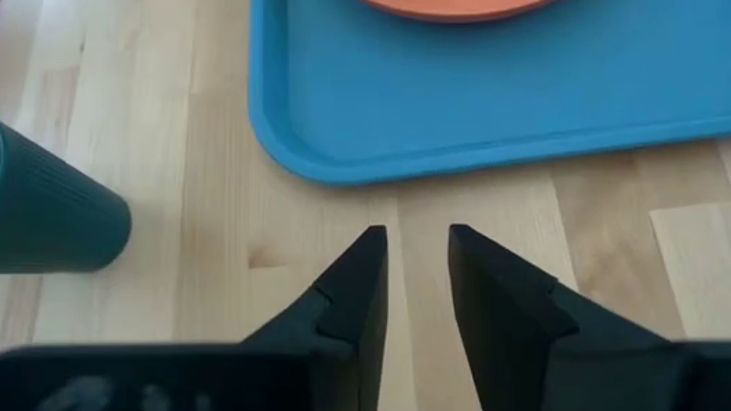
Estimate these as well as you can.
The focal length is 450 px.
fingers-to-tray located at column 675, row 55 vertical offset, tool frame: Up by 1.0 in.
axial distance tip to the tray located at column 675, row 55: 7.4 in.
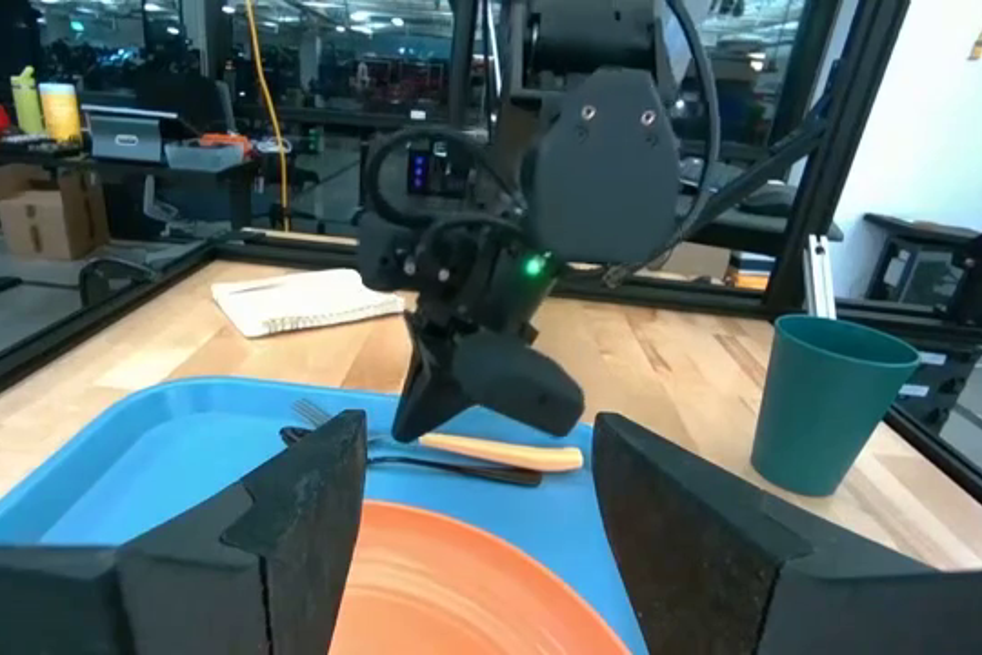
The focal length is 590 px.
fingers-to-tray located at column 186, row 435 vertical offset, tool frame: Down by 6.0 in.
axial distance tip to the cup located at column 841, row 370: 9.6 in.
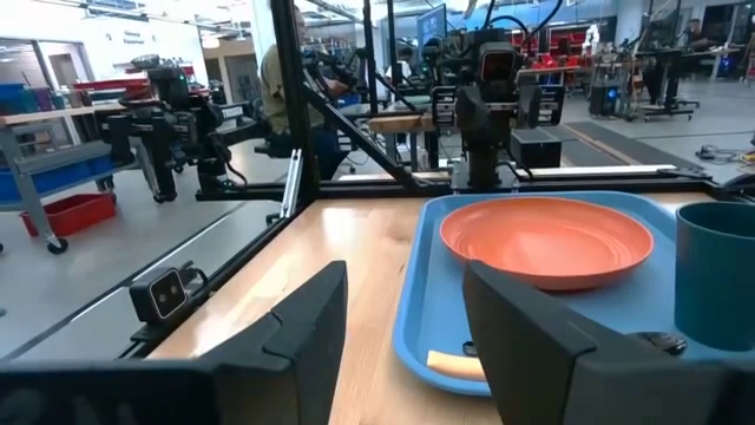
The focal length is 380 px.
fingers-to-cup located at column 714, row 301 vertical offset, tool frame: Down by 4.6 in.
axial distance tip to the cup located at column 714, row 301: 6.5 in.
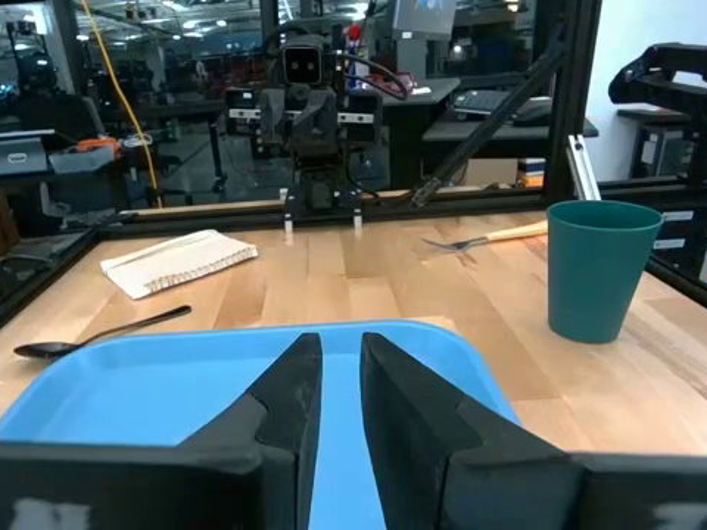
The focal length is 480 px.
fingers-to-tray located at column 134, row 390 vertical offset, tool frame: Down by 7.0 in.
axial distance tip to the spoon: 11.6 in.
